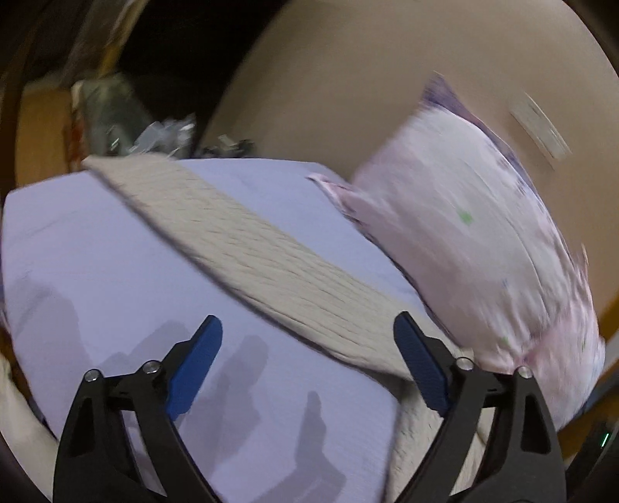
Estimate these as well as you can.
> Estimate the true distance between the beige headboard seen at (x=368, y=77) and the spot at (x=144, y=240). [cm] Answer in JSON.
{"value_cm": 69.1}
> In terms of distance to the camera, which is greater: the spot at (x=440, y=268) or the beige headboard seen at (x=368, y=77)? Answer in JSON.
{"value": "beige headboard seen at (x=368, y=77)"}
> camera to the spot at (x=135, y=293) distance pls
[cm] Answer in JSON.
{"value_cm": 12.9}
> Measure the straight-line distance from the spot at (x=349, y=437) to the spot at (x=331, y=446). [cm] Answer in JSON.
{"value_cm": 2.1}
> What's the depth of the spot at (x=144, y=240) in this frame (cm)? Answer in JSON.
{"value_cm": 15.7}
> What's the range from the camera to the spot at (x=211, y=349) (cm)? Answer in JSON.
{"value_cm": 9.8}
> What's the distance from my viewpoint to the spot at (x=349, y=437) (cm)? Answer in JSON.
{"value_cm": 15.3}
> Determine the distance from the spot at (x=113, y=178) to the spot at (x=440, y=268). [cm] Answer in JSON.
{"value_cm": 50.0}
